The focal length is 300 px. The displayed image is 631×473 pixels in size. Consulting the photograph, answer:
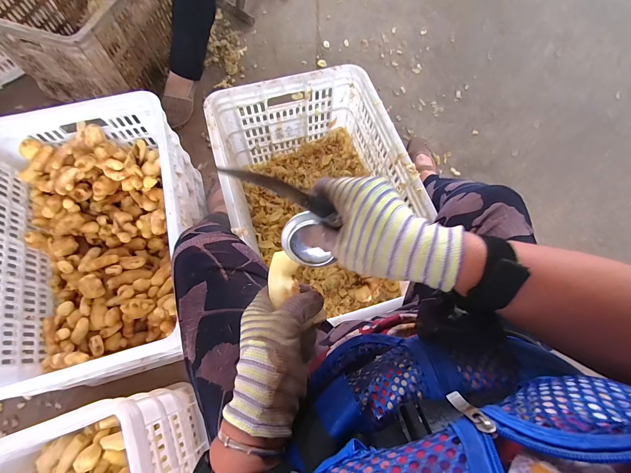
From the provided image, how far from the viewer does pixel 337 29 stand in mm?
1077

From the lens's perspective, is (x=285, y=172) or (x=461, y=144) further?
(x=461, y=144)

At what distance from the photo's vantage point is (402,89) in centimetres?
100.1

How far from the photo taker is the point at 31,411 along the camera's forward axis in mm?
665

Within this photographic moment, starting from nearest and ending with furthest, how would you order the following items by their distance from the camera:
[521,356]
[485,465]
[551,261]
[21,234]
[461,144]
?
[485,465], [551,261], [521,356], [21,234], [461,144]

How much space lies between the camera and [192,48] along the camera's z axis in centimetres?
86.7

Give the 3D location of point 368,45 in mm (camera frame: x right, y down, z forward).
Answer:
(185, -667, 1054)

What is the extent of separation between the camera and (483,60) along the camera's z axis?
3.379 feet

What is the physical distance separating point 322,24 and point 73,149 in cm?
90.7

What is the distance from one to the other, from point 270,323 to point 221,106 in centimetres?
55.8

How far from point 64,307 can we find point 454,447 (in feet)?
2.46

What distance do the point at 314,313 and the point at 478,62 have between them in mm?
1142

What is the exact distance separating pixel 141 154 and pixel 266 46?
2.079ft

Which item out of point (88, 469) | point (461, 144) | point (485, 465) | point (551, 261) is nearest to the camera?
point (485, 465)

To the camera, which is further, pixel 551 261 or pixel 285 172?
pixel 285 172

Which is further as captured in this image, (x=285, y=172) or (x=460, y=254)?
(x=285, y=172)

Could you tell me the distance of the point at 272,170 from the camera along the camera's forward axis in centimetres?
84.9

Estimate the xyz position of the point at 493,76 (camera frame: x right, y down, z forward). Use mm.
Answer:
(593, -532, 1004)

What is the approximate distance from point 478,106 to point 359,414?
3.458 feet

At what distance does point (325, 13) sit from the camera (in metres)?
1.10

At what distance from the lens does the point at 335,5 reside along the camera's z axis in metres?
1.12

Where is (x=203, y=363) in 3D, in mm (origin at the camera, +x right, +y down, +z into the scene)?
(-137, 155, 369)

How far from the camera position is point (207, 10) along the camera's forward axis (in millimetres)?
831
